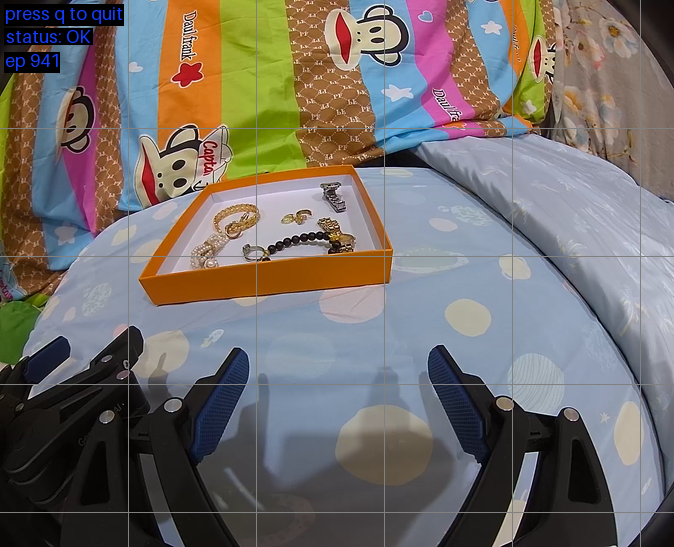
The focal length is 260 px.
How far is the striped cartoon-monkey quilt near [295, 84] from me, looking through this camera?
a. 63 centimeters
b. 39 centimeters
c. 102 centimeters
b
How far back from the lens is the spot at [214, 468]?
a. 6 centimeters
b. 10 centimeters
b
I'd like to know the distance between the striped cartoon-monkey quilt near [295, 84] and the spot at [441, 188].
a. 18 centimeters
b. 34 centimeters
b
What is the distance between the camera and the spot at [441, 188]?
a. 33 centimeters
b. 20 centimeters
a
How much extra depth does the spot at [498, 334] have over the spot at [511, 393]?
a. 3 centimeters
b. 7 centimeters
a
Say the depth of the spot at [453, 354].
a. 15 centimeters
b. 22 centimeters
a
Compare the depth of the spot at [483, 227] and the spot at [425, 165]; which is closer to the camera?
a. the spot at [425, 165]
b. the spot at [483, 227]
b
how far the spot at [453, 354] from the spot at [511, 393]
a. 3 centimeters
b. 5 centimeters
b
